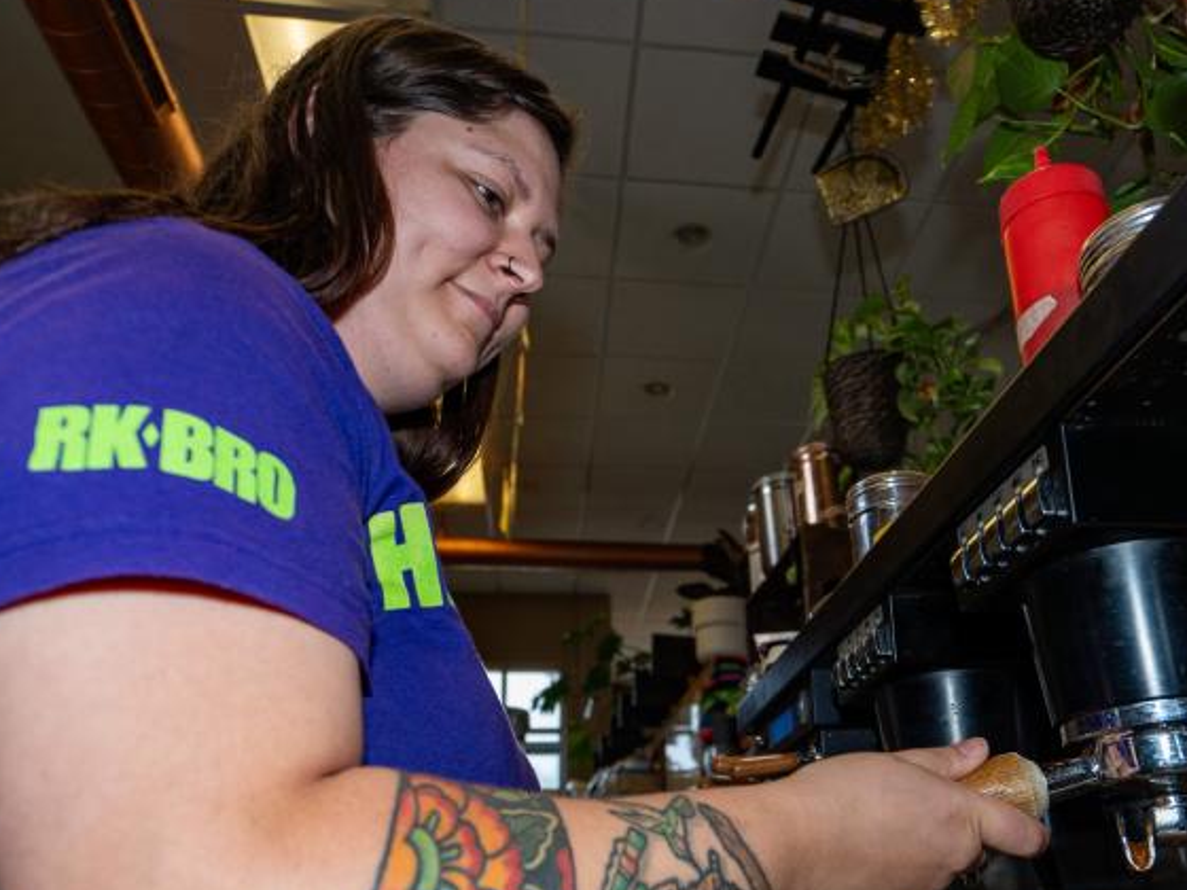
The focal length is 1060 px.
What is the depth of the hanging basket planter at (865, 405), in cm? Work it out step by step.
Endpoints: (858, 349), (873, 474)
Physical size: about 20.9 cm
Size in the image = sqrt((873 - 858)^2 + (474 - 349)^2) = 126 px
Depth = focal length * physical size / size in the image = 1060 * 20.9 / 126 = 175.8 cm
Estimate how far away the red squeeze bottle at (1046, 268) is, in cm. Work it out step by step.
Endpoints: (1087, 166), (1020, 361)
Physical size: about 17.2 cm
Size in the image = sqrt((1087 - 1020)^2 + (361 - 166)^2) = 206 px
Depth = focal length * physical size / size in the image = 1060 * 17.2 / 206 = 88.5 cm
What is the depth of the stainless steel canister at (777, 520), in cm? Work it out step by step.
Endpoints: (769, 472), (777, 564)
Physical size: about 18.3 cm
Size in the image = sqrt((777 - 769)^2 + (564 - 472)^2) = 92 px
Depth = focal length * physical size / size in the image = 1060 * 18.3 / 92 = 210.8 cm
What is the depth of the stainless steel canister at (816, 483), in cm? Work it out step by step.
Endpoints: (812, 441), (823, 524)
Physical size: about 14.3 cm
Size in the image = sqrt((823 - 812)^2 + (524 - 441)^2) = 84 px
Depth = focal length * physical size / size in the image = 1060 * 14.3 / 84 = 180.5 cm
